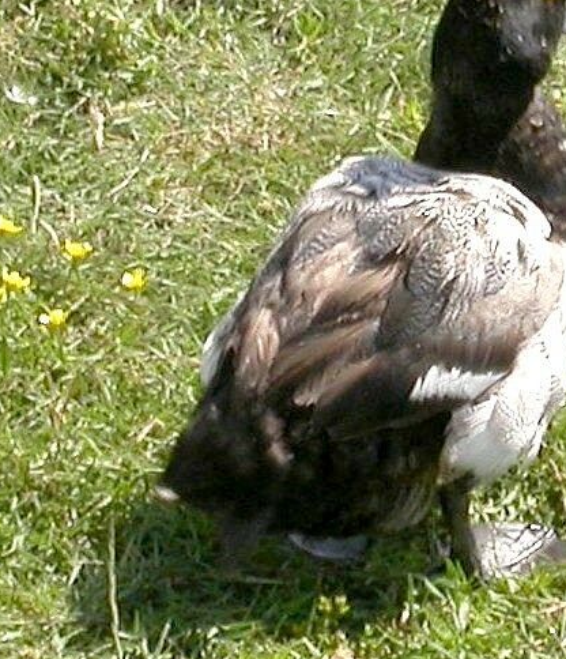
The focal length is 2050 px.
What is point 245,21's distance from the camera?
5842 millimetres

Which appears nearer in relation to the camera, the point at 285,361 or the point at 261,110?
the point at 285,361

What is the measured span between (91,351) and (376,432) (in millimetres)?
1040

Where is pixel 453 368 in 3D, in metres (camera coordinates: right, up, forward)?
(0.33, -0.08, 3.98)

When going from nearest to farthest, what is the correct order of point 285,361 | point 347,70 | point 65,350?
point 285,361 < point 65,350 < point 347,70

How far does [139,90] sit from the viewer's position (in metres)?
5.63

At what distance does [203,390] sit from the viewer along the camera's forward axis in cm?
430

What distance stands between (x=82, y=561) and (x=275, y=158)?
5.05 feet

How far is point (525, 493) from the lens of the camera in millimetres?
4508

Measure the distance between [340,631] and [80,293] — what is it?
3.98ft

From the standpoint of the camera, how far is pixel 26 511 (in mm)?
4341

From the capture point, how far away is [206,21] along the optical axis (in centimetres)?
583

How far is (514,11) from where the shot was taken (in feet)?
14.0

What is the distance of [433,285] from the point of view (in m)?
4.00

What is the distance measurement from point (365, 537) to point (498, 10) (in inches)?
44.8

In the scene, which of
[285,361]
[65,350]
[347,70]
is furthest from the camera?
[347,70]

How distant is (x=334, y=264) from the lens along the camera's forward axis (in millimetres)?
4066

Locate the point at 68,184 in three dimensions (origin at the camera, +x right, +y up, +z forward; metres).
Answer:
(-0.56, 0.38, 5.33)

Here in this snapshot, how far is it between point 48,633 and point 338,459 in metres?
0.68

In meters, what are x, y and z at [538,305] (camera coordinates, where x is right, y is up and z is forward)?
(0.51, 0.05, 4.10)

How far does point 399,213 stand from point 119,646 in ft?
3.37

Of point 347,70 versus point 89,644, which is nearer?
point 89,644

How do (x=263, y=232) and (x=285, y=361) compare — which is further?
(x=263, y=232)
